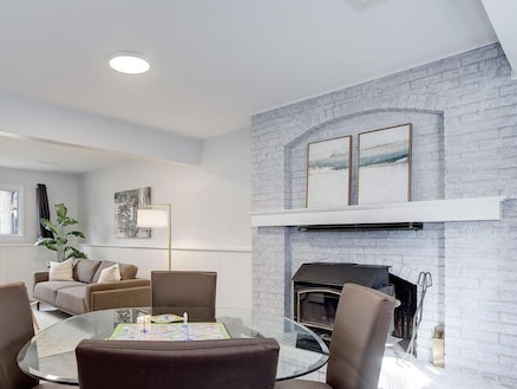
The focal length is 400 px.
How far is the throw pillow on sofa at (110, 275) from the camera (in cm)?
518.4
